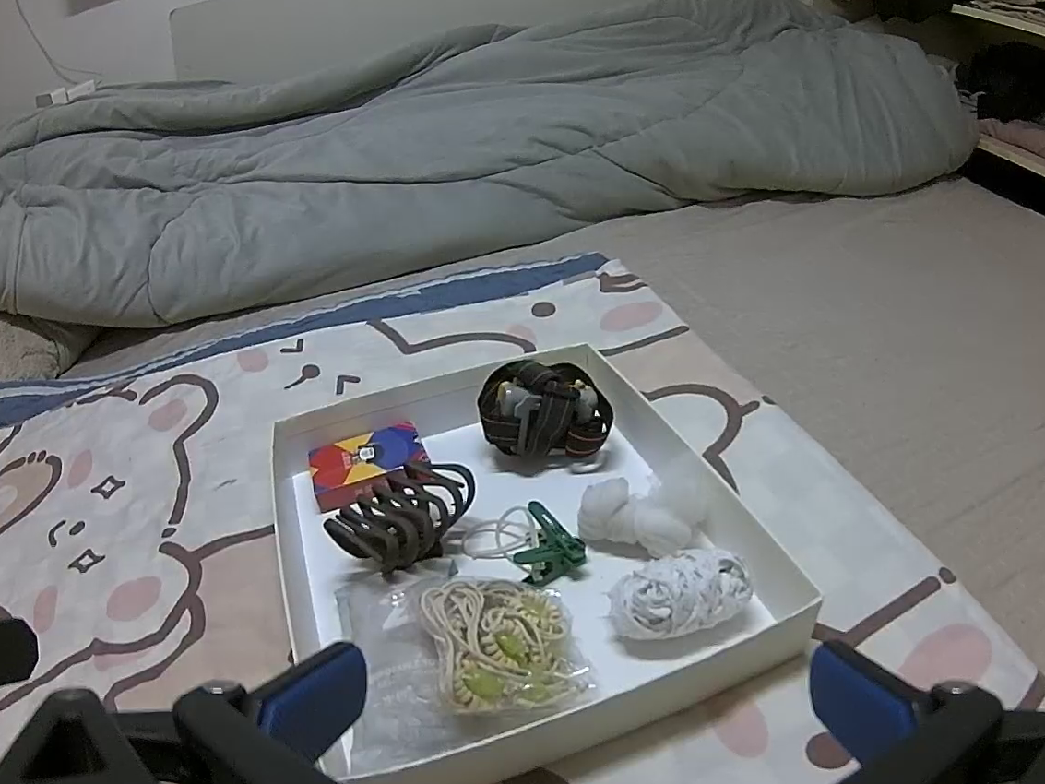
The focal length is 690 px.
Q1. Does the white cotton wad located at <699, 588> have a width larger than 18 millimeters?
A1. yes

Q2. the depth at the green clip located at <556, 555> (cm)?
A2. Around 42.5 centimeters.

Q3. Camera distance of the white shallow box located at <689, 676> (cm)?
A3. About 33.5 centimeters.

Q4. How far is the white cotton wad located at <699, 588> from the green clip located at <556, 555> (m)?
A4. They're about 0.097 meters apart.

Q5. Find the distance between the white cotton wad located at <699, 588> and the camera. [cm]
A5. Roughly 37.4 centimeters.

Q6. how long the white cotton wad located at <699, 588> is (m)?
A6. Around 0.083 meters long.

